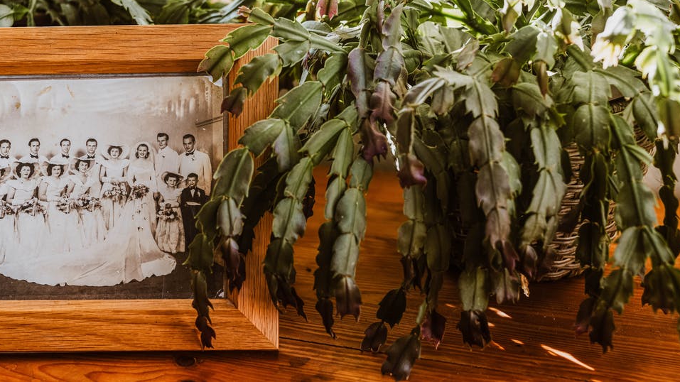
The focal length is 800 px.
- In three-dimensional space, how far apart are the framed photograph at column 60, row 192 and the wicker basket at column 570, row 209? Roughly is fine. Reply in plain English.
- That's roughly 37 cm.
- what is distance of the wicker basket at column 570, row 209 to the camera
Roughly is fine. Reply in plain English.
- Somewhere near 57 cm.
- Tell me how far into the scene the black and white photograph at column 75, row 185 sits, measured from the camera. Roughly is fine. Reply in plain English.
- The camera is 58 cm from the black and white photograph at column 75, row 185.
